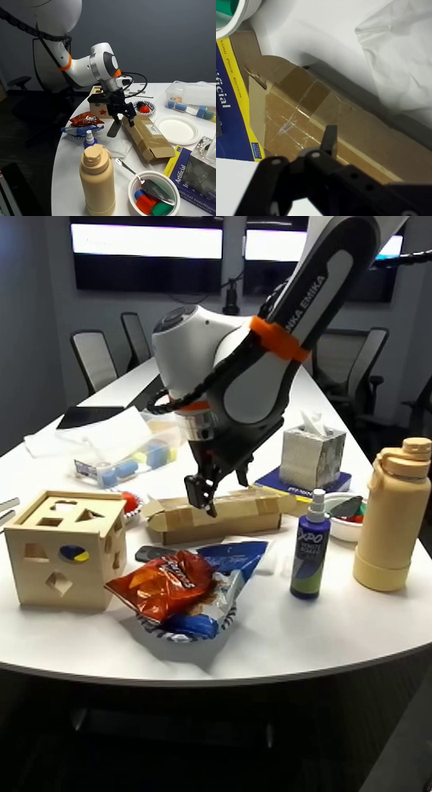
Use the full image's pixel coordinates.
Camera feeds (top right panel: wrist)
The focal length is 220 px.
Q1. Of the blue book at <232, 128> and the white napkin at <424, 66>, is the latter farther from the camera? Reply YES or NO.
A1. NO

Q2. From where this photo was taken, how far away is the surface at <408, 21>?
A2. The camera is 0.213 metres from the surface at <408, 21>.

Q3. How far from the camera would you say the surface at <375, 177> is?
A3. About 0.210 metres.

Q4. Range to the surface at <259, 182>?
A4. 0.098 metres from the camera.

